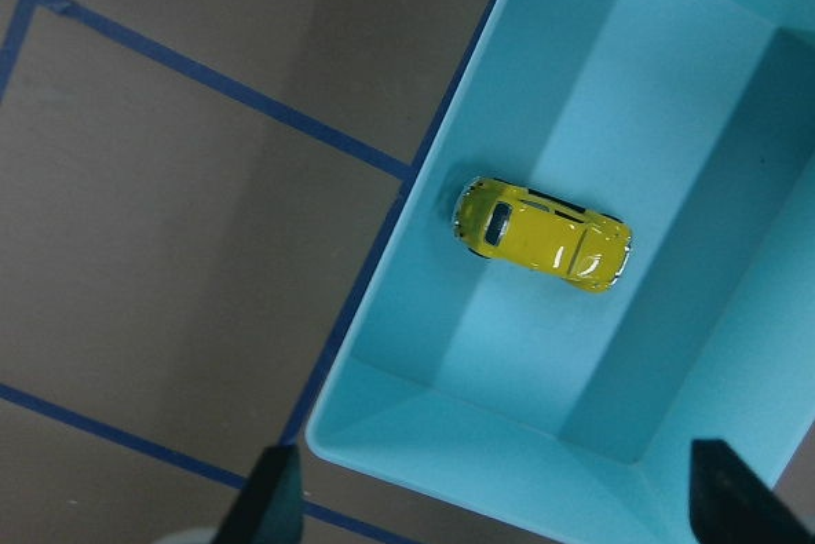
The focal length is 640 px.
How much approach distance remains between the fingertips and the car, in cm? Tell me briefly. Roughly 20.8 centimetres ahead of the tips.
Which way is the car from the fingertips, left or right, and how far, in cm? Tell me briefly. Approximately 3.5 centimetres to the right.
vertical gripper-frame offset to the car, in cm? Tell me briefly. Approximately 3.3 centimetres up.
